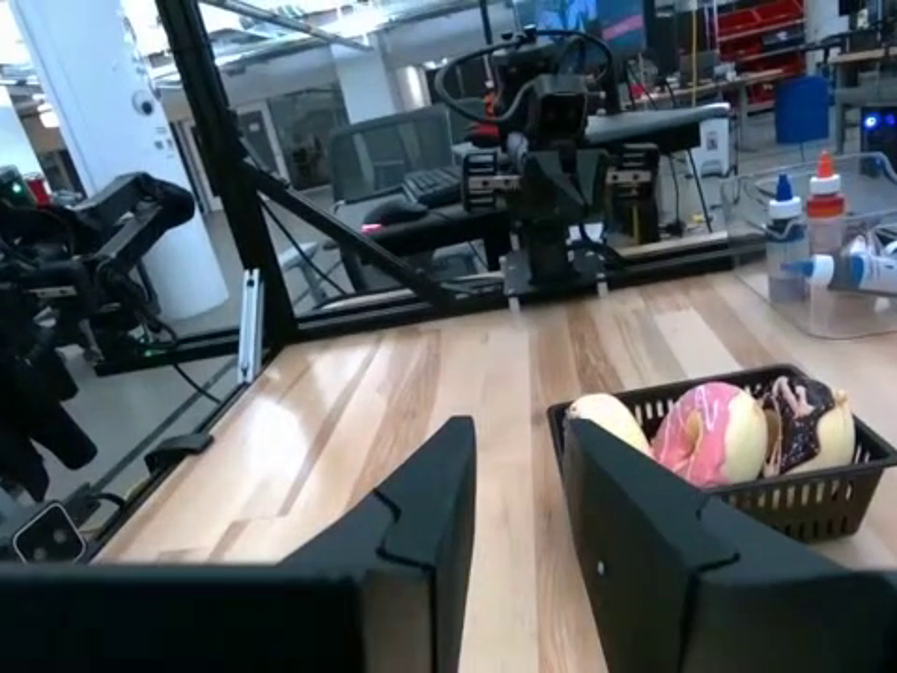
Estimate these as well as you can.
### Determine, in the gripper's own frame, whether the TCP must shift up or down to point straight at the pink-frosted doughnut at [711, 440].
down

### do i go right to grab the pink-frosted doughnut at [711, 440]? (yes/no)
yes

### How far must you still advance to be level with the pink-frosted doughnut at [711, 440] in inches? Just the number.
7.1

